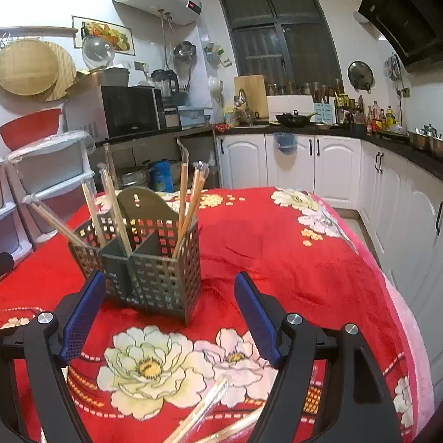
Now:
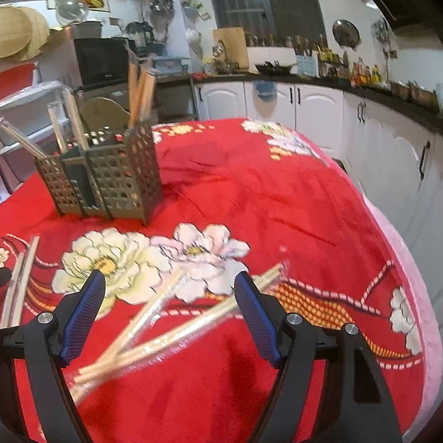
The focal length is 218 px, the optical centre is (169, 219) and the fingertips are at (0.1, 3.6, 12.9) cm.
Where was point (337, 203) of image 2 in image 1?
[362, 297]
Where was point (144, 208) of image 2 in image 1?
[186, 310]
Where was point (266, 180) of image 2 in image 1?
[299, 275]
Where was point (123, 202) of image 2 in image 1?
[165, 302]
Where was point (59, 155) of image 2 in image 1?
[97, 247]
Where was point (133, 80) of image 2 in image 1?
[184, 180]
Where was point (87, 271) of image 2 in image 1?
[132, 372]
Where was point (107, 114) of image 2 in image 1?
[149, 206]
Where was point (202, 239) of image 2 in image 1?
[242, 345]
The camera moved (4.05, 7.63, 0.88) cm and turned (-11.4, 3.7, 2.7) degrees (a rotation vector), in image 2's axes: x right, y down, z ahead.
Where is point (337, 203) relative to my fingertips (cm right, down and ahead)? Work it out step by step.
In image 1: (362, 297)
Lens distortion: too large to triangulate
Depth by eye ≈ 22.4 cm
Right of the camera ≈ 22.1 cm
Down from the camera ≈ -2.1 cm
From the fingertips = (right, down, depth) − fingertips = (22.1, -2.1, 22.4) − (0.1, 3.6, 12.9) = (22.0, -5.7, 9.5) cm
Would closing now pinch that exact spot? no
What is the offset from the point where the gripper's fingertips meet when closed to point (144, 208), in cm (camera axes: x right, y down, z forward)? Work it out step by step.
In image 1: (186, 310)
Lens distortion: too large to triangulate
Depth by eye ≈ 26.8 cm
Right of the camera = (x − centre x) × depth / focal length = (144 − 169) × 26.8 / 218 = -3.1 cm
Down from the camera = (y − centre y) × depth / focal length = (208 − 219) × 26.8 / 218 = -1.4 cm
From the fingertips = (right, down, depth) − fingertips = (-3.1, -1.4, 26.8) − (0.1, 3.6, 12.9) = (-3.2, -5.0, 13.9) cm
Would closing now pinch that exact spot? no
